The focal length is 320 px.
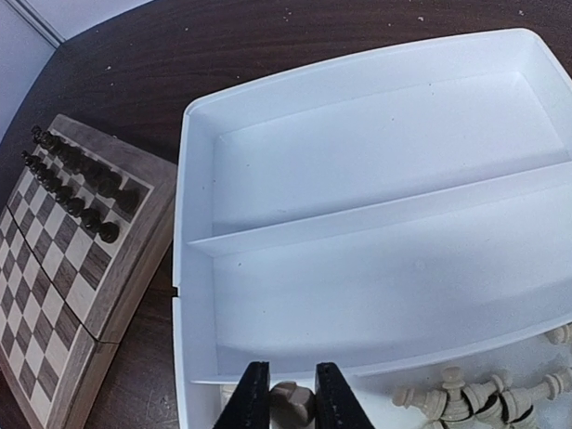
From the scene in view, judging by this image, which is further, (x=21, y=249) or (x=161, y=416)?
(x=21, y=249)

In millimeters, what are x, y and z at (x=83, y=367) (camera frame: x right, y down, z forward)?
(-151, 114, 182)

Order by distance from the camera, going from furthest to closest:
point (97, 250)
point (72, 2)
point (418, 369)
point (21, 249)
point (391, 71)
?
point (72, 2)
point (21, 249)
point (97, 250)
point (391, 71)
point (418, 369)

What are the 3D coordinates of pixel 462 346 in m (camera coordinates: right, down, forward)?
(0.093, 0.070, 0.138)

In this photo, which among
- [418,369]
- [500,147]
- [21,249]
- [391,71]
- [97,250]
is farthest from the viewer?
[21,249]

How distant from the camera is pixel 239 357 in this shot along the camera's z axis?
17.7cm

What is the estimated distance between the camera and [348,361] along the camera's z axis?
158 millimetres

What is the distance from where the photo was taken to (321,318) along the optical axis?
0.171 metres

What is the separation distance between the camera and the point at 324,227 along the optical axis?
0.587ft

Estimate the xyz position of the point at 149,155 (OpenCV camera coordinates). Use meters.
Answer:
(-0.109, -0.047, 0.234)

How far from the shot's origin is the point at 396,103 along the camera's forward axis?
20.6cm

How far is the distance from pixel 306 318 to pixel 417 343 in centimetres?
6.4

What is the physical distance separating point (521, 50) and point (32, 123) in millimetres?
685

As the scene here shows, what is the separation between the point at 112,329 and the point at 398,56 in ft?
0.906

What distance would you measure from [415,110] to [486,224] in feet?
0.301

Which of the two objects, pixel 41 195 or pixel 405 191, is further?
pixel 41 195

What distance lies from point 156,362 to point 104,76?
0.390 m

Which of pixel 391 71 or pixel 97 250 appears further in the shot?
pixel 97 250

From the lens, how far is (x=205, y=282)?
0.190 meters

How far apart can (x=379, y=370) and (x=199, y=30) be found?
0.390m

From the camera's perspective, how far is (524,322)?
0.132 m

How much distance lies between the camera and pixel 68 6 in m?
0.478

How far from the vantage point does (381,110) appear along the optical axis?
0.682 ft
